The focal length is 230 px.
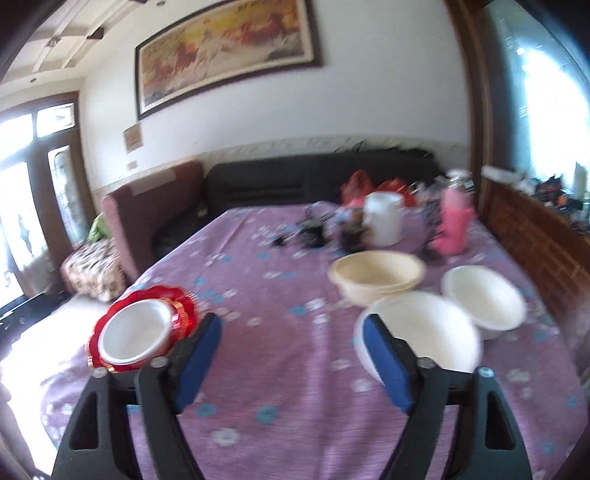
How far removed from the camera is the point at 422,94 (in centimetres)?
120.0

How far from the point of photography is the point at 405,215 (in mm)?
614

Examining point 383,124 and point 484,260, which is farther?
point 383,124

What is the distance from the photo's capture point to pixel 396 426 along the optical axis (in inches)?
6.39

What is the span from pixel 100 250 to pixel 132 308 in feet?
6.93

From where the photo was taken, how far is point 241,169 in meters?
1.61

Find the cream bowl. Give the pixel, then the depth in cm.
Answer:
[376,275], 37.9 cm

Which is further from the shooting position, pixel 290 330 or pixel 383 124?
pixel 383 124

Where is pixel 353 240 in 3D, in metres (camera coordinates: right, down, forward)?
(0.128, -0.030, 0.459)

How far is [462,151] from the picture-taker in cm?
130.9

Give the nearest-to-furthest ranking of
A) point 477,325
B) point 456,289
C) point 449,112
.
1. point 477,325
2. point 456,289
3. point 449,112

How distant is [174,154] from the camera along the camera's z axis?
1.84 meters

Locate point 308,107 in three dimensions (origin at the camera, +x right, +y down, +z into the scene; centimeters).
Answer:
(13.2, -112.2, 146.4)

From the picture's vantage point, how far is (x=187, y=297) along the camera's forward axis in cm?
32.3

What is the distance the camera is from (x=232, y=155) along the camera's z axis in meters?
1.76

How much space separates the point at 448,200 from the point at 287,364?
0.44 m

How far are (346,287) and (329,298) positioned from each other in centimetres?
5.5

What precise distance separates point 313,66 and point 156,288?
1.80 metres
